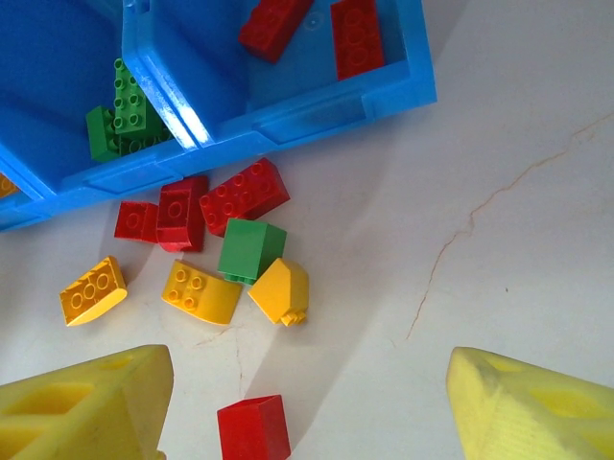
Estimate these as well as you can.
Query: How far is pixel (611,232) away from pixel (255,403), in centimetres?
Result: About 22.8 cm
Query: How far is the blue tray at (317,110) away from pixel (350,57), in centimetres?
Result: About 5.9 cm
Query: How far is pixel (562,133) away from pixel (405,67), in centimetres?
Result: About 10.5 cm
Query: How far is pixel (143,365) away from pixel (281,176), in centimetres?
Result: About 22.4 cm
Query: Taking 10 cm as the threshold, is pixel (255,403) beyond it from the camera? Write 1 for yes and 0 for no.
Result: 1
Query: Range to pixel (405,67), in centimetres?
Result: About 20.7 cm
